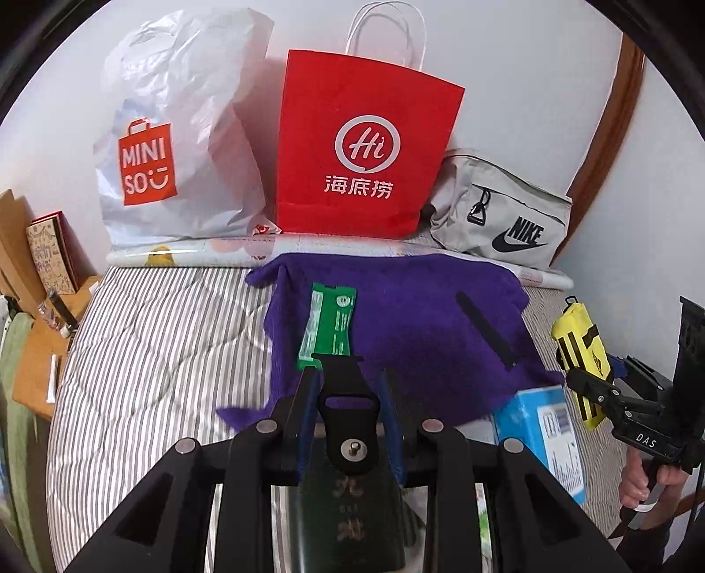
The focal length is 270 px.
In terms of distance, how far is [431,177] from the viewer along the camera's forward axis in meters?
0.352

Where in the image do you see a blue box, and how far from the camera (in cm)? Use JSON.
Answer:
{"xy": [547, 437], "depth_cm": 19.9}

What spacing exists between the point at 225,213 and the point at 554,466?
47.9 centimetres

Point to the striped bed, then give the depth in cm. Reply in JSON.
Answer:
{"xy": [154, 344], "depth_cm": 24.9}

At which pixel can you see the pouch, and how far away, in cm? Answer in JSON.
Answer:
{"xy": [577, 335], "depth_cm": 15.7}

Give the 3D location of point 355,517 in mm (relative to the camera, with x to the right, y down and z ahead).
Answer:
(5, 140, 140)

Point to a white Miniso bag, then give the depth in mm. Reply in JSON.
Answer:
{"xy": [176, 132], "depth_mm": 198}

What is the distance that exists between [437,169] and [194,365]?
40.1cm

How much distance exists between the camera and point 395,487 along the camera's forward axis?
0.528 feet

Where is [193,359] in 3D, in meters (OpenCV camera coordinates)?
(-0.165, 0.057, 0.251)

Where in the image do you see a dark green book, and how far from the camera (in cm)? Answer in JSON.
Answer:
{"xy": [348, 507], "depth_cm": 14.4}

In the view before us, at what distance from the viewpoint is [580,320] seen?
0.161m

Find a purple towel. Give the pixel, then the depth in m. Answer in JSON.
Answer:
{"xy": [419, 318], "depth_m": 0.339}

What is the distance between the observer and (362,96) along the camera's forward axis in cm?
25.0

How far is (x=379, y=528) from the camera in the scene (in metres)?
0.136

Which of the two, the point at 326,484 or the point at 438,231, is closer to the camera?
the point at 326,484

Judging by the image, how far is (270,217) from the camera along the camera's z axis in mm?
390

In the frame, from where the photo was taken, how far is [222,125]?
22.2 cm

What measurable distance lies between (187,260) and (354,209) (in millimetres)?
247

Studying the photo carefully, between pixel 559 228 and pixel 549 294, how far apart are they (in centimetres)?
14.4

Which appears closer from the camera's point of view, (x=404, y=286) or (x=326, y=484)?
(x=326, y=484)

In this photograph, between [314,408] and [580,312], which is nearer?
[314,408]

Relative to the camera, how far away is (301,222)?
39.2 cm
